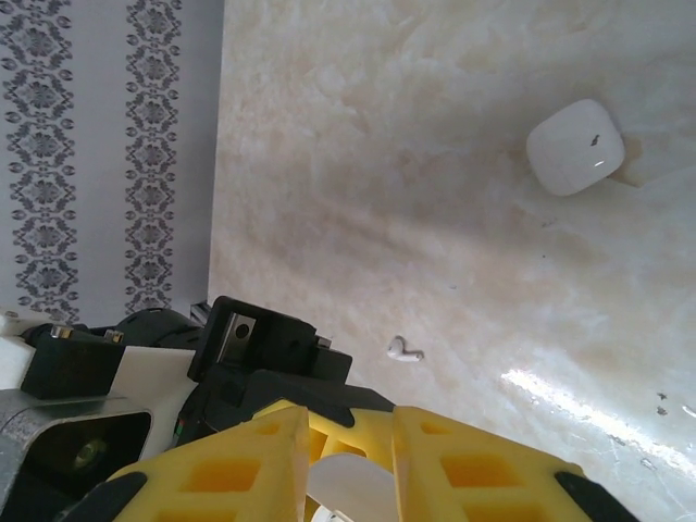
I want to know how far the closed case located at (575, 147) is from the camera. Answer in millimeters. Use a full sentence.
The closed case located at (575, 147) has a depth from the camera of 227 mm.
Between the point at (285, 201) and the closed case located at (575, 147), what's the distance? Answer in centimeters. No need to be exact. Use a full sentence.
The closed case located at (575, 147) lies at a distance from the point at (285, 201) of about 32 cm.
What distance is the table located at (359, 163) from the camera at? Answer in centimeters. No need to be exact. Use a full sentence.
The table located at (359, 163) is at a depth of 39 cm.
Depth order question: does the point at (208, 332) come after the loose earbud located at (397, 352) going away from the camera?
Nope
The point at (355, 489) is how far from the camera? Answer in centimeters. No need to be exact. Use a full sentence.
Along the camera's viewing axis, the point at (355, 489) is 11 cm out.
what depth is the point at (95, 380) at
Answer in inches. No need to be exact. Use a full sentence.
The distance from the camera to the point at (95, 380) is 5 in.
